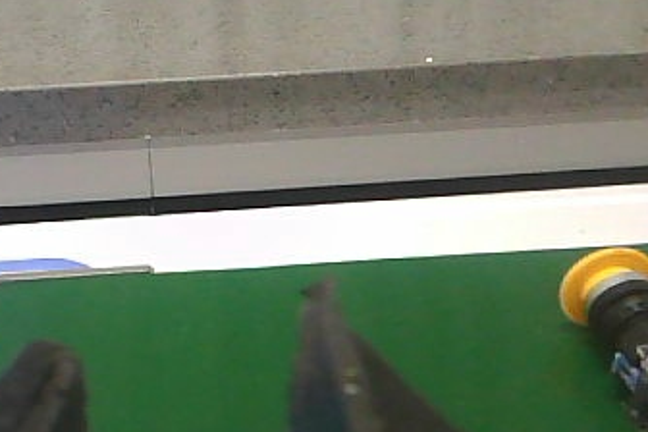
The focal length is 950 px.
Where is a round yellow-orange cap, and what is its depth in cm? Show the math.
Location: (593, 269)
Edge pixels: (560, 303), (645, 254)
Size in pixels = √((645 − 560)² + (303 − 254)²) = 98 px
Real size ≈ 3.9 cm
Distance from the camera = focal length × real size ÷ size in pixels = 950 × 3.9 ÷ 98 = 37.8 cm
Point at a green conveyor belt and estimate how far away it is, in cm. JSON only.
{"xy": [189, 353], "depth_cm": 38.5}
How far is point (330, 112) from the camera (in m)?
0.59
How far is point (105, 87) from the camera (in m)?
0.57
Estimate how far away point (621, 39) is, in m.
0.60
